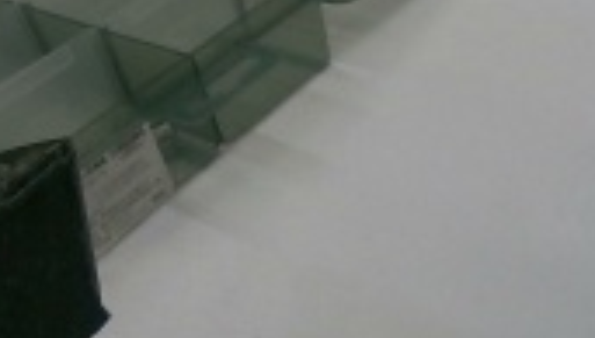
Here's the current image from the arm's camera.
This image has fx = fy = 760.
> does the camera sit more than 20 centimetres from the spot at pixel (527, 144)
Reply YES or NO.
YES
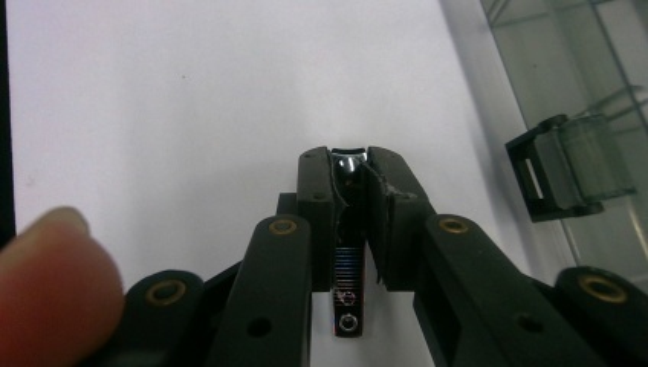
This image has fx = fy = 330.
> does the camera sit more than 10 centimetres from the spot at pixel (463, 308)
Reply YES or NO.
NO
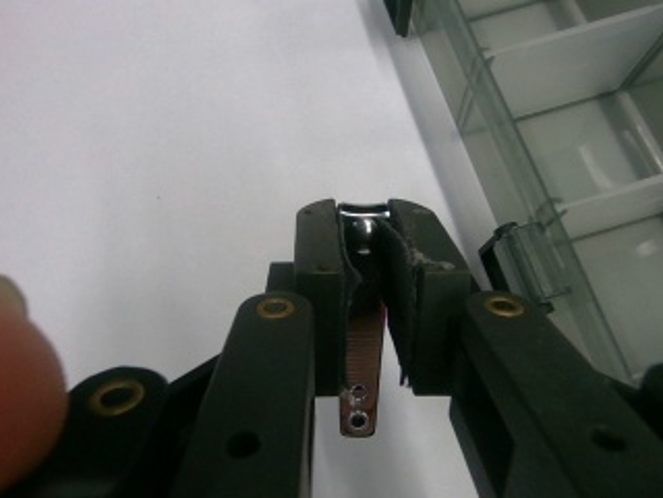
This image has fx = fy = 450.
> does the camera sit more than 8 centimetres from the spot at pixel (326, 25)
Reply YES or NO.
YES
